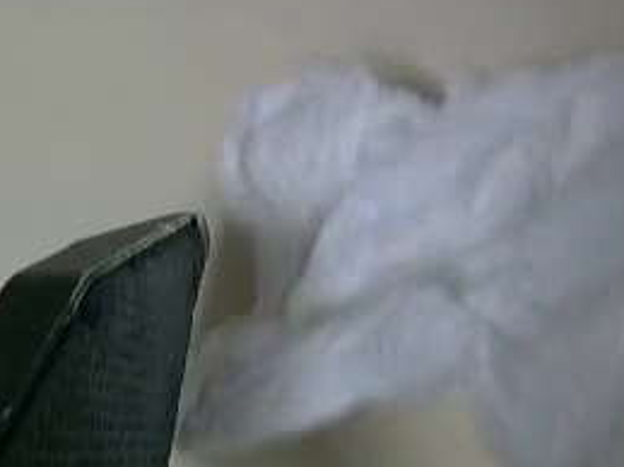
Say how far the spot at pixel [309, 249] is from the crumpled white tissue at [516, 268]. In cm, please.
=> That's roughly 2.6 cm.
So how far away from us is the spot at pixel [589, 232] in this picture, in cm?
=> I'd estimate 10.3 cm.
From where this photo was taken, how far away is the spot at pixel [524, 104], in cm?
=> It's roughly 11.5 cm from the lens.
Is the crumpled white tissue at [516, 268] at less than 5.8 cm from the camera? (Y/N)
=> N
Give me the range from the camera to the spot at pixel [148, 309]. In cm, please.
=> Roughly 8.8 cm from the viewpoint.
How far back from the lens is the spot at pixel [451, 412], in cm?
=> Around 10.9 cm.
